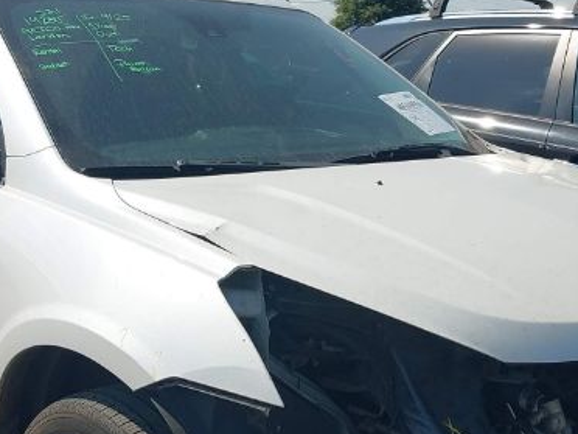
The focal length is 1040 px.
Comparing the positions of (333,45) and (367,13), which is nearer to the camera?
(333,45)

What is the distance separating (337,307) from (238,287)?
0.27 metres

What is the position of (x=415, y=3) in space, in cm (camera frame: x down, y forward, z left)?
(-1327, 6612, -788)

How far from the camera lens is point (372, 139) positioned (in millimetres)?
3303

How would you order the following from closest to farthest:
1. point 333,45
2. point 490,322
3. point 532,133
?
point 490,322, point 333,45, point 532,133

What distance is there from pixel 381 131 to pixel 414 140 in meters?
0.11

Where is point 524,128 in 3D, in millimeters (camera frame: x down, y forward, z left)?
(-476, 5710, -1271)

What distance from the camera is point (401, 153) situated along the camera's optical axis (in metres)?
3.26

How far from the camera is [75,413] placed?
2390 mm

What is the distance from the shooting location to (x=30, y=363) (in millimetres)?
2668

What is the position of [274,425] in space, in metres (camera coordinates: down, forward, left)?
(0.44, 2.18, 0.03)

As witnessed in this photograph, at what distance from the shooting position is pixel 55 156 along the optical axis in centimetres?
271

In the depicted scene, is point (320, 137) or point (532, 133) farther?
point (532, 133)

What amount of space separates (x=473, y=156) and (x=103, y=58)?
4.03ft

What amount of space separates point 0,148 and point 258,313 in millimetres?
1075

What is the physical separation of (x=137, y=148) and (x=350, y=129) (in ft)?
2.61

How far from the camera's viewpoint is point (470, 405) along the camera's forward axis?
221 cm

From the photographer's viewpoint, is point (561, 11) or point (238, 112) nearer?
point (238, 112)

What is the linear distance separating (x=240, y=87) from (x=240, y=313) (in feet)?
4.23

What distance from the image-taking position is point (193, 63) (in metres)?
3.27

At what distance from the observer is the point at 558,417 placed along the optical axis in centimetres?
237

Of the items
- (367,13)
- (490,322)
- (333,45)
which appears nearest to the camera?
(490,322)

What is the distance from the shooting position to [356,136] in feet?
10.8
